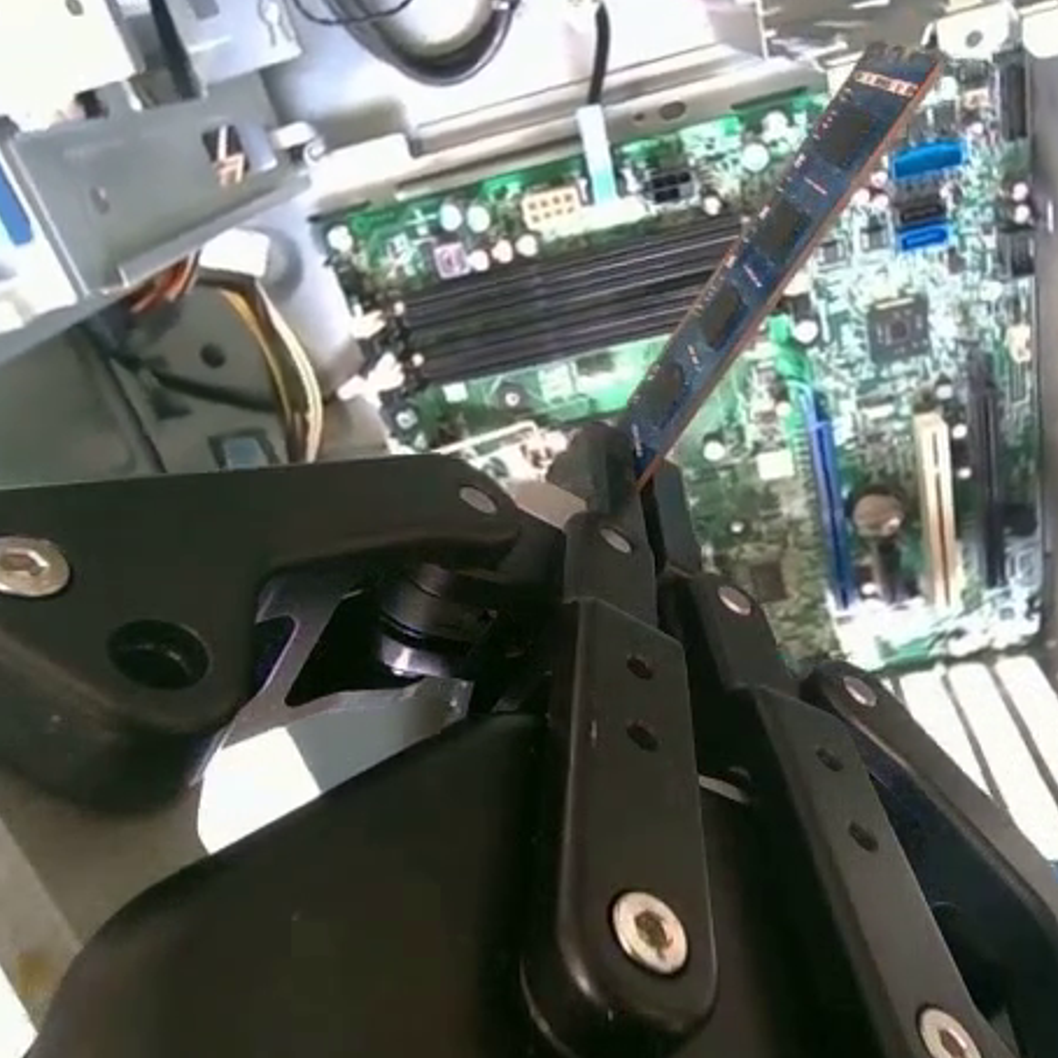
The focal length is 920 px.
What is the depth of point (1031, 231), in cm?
31.2
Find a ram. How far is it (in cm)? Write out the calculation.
Location: (777, 243)
Edges: (637, 443), (909, 54)
Span in the image = sqrt((909 - 637)**2 + (443 - 54)**2) = 475 px
True span ~ 7.0 cm
Depth = focal length * true span / span in the image = 920 * 7.0 / 475 = 13.6 cm
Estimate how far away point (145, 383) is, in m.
0.373
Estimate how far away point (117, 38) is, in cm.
17.3
